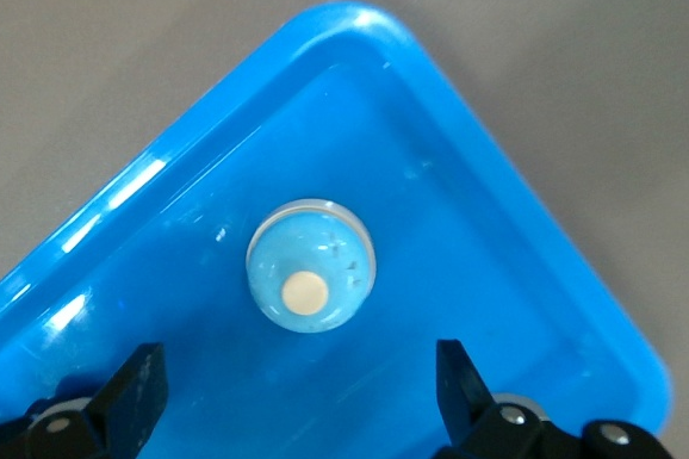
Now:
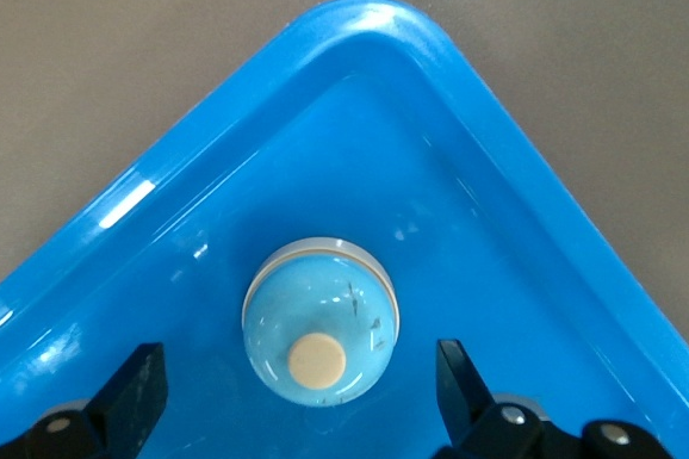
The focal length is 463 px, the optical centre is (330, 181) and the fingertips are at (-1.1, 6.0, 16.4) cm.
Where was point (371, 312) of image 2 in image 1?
[349, 257]
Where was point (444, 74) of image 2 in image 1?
[408, 66]
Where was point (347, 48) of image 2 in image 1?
[331, 44]
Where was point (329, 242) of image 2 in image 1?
[319, 202]
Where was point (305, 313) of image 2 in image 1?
[295, 256]
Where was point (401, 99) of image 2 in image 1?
[378, 85]
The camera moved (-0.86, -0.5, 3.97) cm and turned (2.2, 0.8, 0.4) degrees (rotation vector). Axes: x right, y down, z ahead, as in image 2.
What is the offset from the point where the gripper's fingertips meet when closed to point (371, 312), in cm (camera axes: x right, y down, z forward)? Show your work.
Match in image 1: (349, 257)
Lens distortion: small
With the camera's turn undone = (349, 257) rotated by (-2.2, -0.8, -0.4) degrees = (343, 275)
Disparity in y = 275 - 312 = -37 px
Pixels from centre = 275 - 181 = 94 px
Depth = (focal length * move down - pixels from centre * move ahead) / disparity = (463 * (-0.5) - 94 * 3.97) / (-37) = (-231.5 - 373.18) / (-37) = -604.68 / (-37) = 16.3 cm
Right of the camera = (x - centre x) * depth / focal length = (371 - 330) * 16.3 / 463 = 1.4 cm
Down from the camera = (y - centre y) * depth / focal length = (312 - 181) * 16.3 / 463 = 4.6 cm
From the fingertips = (right, down, depth) - fingertips = (1.4, 4.6, 16.3) - (-1.1, 6.0, 16.4) = (2.5, -1.4, -0.1) cm
If I closed now, would that point be between the fingertips? maybe
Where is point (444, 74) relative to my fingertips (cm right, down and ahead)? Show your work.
Match in image 1: (408, 66)
Lens distortion: small
With the camera's turn undone = (408, 66) rotated by (-2.2, -0.8, -0.4) degrees = (400, 84)
Disparity in x = 400 - 444 = -44 px
Pixels from centre = 400 - 330 = 70 px
Depth = (focal length * move right - pixels from centre * move ahead) / disparity = (463 * (-0.86) - 70 * 3.97) / (-44) = (-398.18 - 277.9) / (-44) = -676.08 / (-44) = 15.4 cm
Right of the camera = (x - centre x) * depth / focal length = (444 - 330) * 15.4 / 463 = 3.8 cm
Down from the camera = (y - centre y) * depth / focal length = (74 - 181) * 15.4 / 463 = -3.6 cm
From the fingertips = (right, down, depth) - fingertips = (3.8, -3.6, 15.4) - (-1.1, 6.0, 16.4) = (4.9, -9.6, -1.0) cm
If I closed now, would that point be between the fingertips? no
